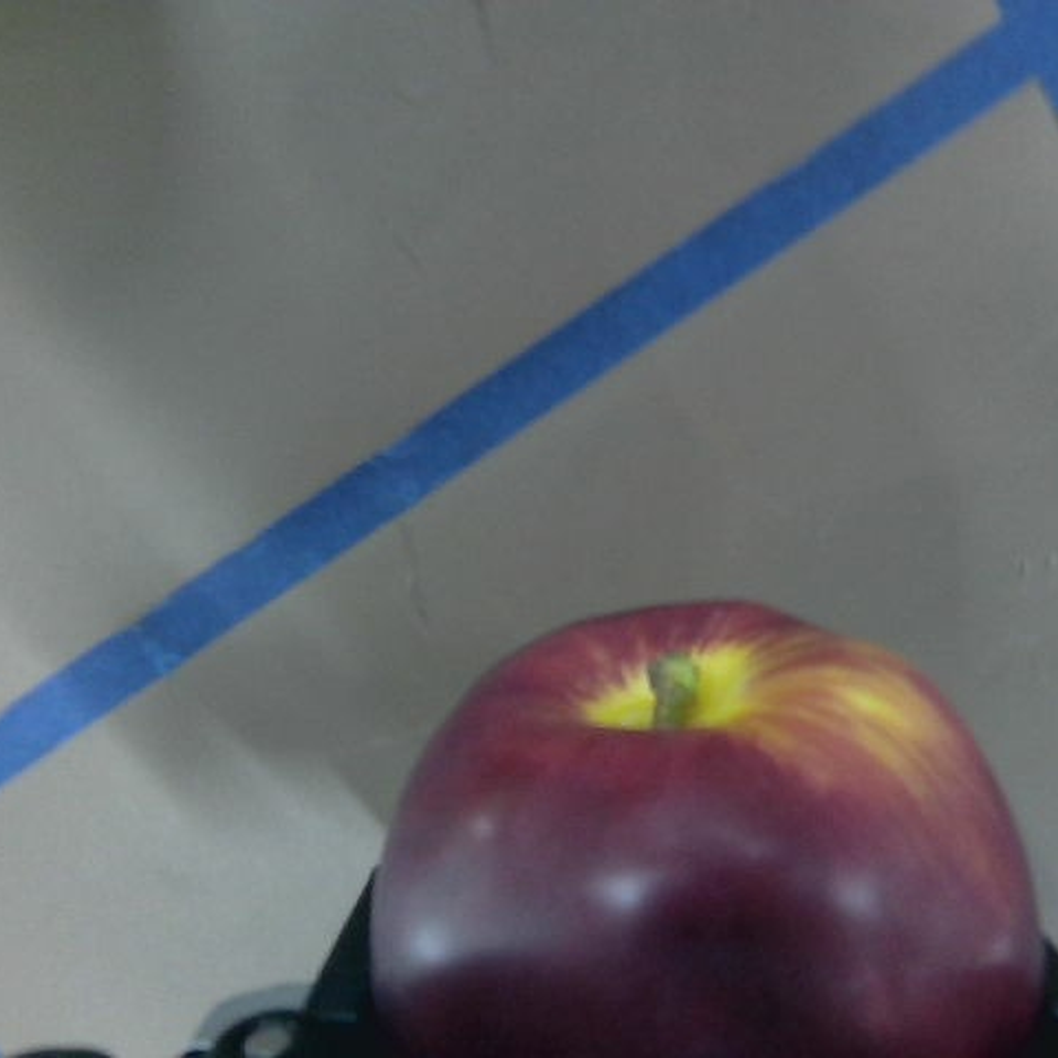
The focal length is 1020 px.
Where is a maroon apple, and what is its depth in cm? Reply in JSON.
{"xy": [702, 832], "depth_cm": 11.7}
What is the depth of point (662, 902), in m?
0.11
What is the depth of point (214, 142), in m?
0.15
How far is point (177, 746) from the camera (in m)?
0.17
